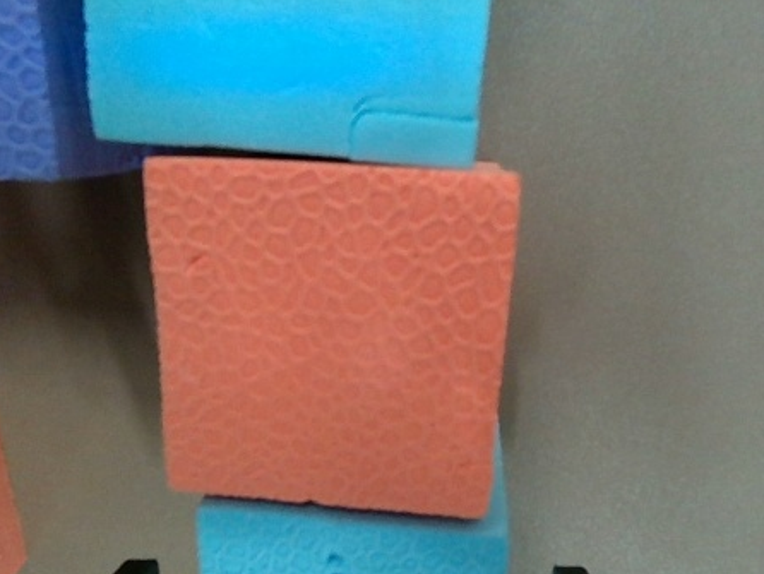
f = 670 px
Query: Depth of the light blue block @ (309, 41) from the viewer (millimetres)?
Result: 97
Query: Quick check: width of the orange block @ (334, 293) (millimetres)?
Result: 57
Query: how far apart the orange block @ (334, 293) and the light blue block @ (309, 41)
Give it in millimetres.
Result: 37
